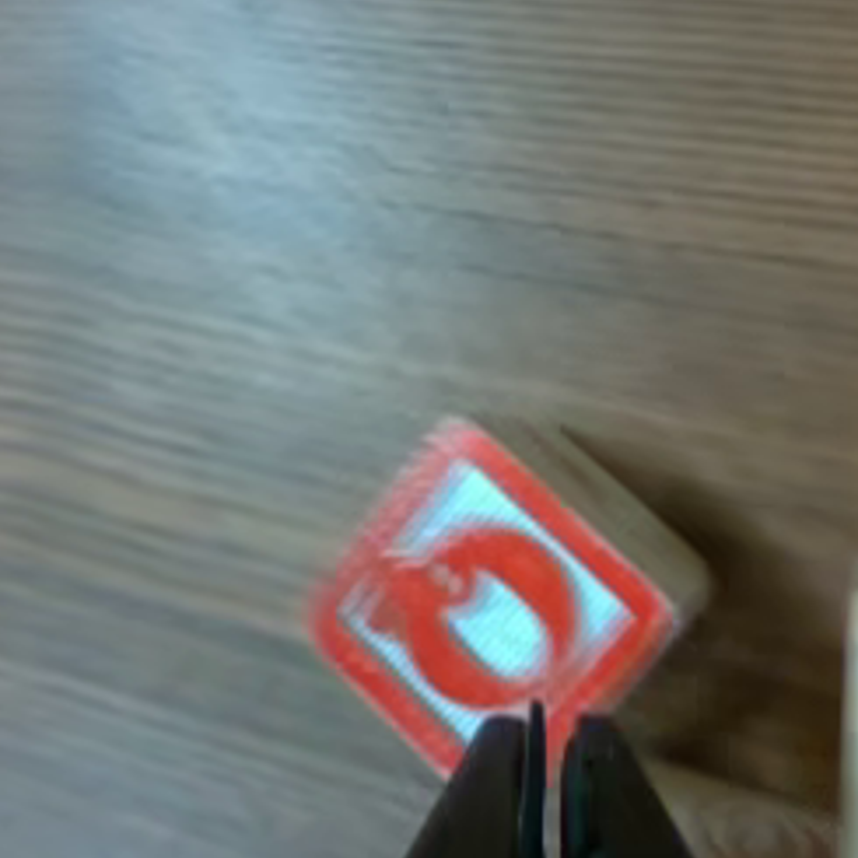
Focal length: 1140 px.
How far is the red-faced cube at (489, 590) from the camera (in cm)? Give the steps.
Physical span ~ 3.1 cm
Edge pixels: (385, 496), (611, 701)
Apparent span = sqrt((611 - 385)**2 + (701 - 496)**2) = 305 px
Distance = focal length * physical span / apparent span = 1140 * 3.1 / 305 = 11.6 cm
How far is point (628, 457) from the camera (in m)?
0.142
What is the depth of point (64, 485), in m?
0.165
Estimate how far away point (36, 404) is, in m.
0.167
